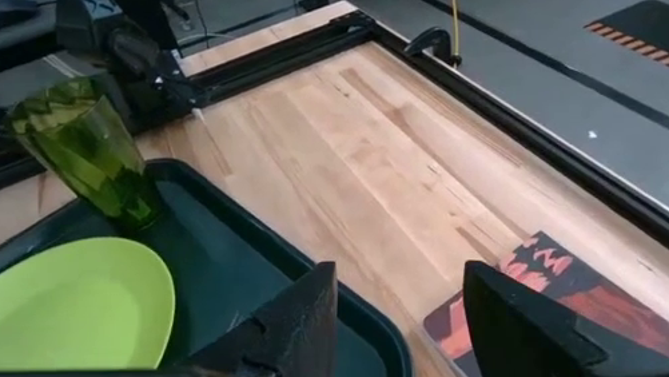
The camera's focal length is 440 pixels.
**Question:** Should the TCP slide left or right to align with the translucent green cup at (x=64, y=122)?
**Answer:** left

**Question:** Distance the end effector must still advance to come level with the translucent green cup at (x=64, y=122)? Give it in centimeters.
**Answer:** around 31.4 cm

